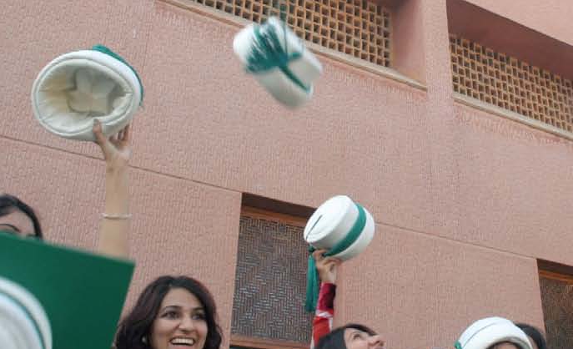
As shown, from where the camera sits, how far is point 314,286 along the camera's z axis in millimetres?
3816

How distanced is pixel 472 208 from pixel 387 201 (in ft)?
2.51

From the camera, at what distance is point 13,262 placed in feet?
5.01

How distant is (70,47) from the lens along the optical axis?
190 inches

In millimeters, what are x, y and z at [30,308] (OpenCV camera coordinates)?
(-441, 232, 1497)

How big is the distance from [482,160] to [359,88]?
115 cm

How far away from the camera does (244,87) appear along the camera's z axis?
524 centimetres

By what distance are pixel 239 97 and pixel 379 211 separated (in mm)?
1180

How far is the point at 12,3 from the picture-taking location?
4775 mm

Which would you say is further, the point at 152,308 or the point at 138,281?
the point at 138,281

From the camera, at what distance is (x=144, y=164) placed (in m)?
4.65

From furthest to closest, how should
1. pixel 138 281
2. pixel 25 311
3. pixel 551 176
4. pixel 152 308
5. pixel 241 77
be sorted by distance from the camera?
pixel 551 176 → pixel 241 77 → pixel 138 281 → pixel 152 308 → pixel 25 311

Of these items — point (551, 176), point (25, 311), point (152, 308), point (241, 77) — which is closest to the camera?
point (25, 311)

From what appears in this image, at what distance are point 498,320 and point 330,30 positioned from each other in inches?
149

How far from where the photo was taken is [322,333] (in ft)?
11.0

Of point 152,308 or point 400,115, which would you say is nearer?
point 152,308

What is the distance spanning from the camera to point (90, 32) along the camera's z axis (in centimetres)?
491

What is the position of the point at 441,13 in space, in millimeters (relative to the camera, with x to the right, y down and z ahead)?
(1269, -1321, 6399)

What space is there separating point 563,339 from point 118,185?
4.35 meters

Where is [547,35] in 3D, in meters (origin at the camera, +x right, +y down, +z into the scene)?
(2.36, -1.26, 6.95)

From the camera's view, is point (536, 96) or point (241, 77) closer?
point (241, 77)

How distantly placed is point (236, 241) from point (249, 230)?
28cm

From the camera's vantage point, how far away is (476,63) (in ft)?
22.7
